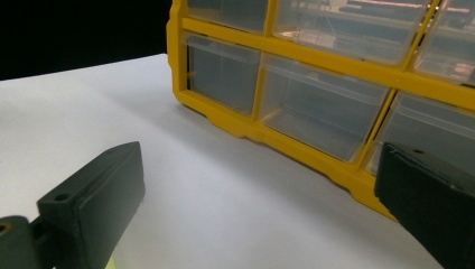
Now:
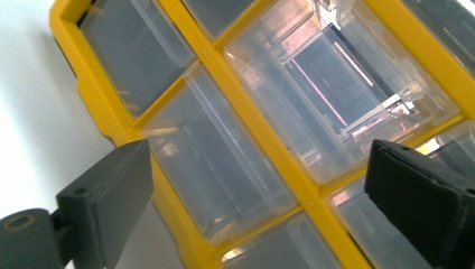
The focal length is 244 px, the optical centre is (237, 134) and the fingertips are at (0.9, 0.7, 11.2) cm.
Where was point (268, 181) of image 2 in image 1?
[356, 89]
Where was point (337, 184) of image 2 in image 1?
[410, 52]
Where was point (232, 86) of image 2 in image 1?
[296, 50]
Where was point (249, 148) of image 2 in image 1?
[329, 78]
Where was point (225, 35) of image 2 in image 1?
[267, 24]
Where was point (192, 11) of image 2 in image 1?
[240, 28]
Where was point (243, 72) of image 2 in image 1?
[298, 37]
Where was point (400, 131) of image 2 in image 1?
out of view
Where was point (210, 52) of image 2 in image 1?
[265, 41]
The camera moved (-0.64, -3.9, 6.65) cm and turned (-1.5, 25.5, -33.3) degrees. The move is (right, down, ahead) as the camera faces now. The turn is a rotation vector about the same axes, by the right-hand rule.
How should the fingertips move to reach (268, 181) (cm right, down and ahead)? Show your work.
Same point in image 1: (356, 89)
Lens distortion: small
With the camera's turn undone = (356, 89) rotated by (1.5, -25.5, 33.3) degrees = (251, 124)
Disparity in y = 124 − 181 = -57 px
Pixels from centre = 124 − 134 = -10 px
Depth = (focal length × move down − pixels from centre × move ahead) ÷ disparity = (244 × (-3.9) − (-10) × 6.65) ÷ (-57) = (-951.6 − (-66.5)) ÷ (-57) = -885.1 ÷ (-57) = 15.5 cm
Right of the camera = (x − centre x) × depth ÷ focal length = (268 − 237) × 15.5 ÷ 244 = 2.0 cm
Down from the camera = (y − centre y) × depth ÷ focal length = (181 − 134) × 15.5 ÷ 244 = 3.0 cm
From the fingertips = (right, down, depth) − fingertips = (2.0, 3.0, 15.5) − (0.9, 0.7, 11.2) = (1.1, 2.3, 4.3) cm
Would the fingertips close on that exact spot? no
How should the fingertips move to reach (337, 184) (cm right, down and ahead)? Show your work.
Same point in image 1: (410, 52)
Lens distortion: small
With the camera's turn undone = (410, 52) rotated by (1.5, -25.5, 33.3) degrees = (298, 123)
Disparity in y = 123 − 184 = -61 px
Pixels from centre = 123 − 134 = -11 px
Depth = (focal length × move down − pixels from centre × move ahead) ÷ disparity = (244 × (-3.9) − (-11) × 6.65) ÷ (-61) = (-951.6 − (-73.15)) ÷ (-61) = -878.45 ÷ (-61) = 14.4 cm
Right of the camera = (x − centre x) × depth ÷ focal length = (337 − 237) × 14.4 ÷ 244 = 5.9 cm
Down from the camera = (y − centre y) × depth ÷ focal length = (184 − 134) × 14.4 ÷ 244 = 3.0 cm
From the fingertips = (right, down, depth) − fingertips = (5.9, 3.0, 14.4) − (0.9, 0.7, 11.2) = (5.0, 2.3, 3.2) cm
Would the fingertips close on that exact spot? no
